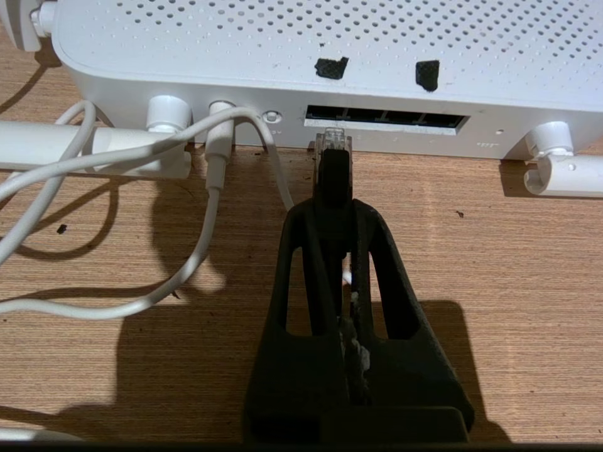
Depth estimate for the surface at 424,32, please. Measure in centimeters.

13.7 centimeters.

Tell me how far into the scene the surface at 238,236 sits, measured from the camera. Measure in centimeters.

14.3 centimeters.

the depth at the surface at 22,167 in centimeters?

12.2 centimeters.

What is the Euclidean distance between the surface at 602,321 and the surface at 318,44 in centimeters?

14.5 centimeters.

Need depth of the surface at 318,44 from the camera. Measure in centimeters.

13.2 centimeters.

